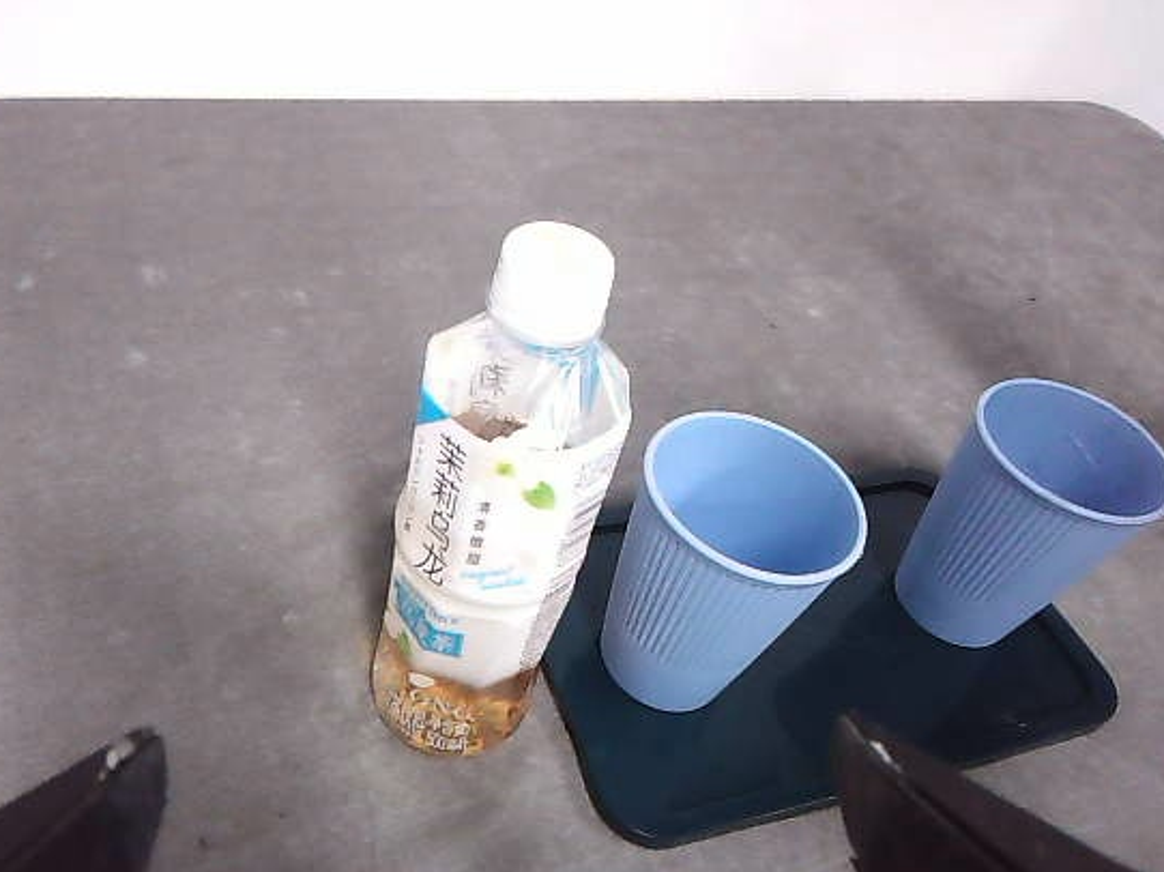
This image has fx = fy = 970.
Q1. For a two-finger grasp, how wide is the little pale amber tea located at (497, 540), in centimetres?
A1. 5.9 cm

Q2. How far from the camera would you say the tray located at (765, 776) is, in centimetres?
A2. 39.5 cm

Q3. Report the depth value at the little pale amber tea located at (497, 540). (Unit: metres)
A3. 0.284 m

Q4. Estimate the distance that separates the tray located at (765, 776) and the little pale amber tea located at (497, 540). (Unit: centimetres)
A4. 18.3 cm

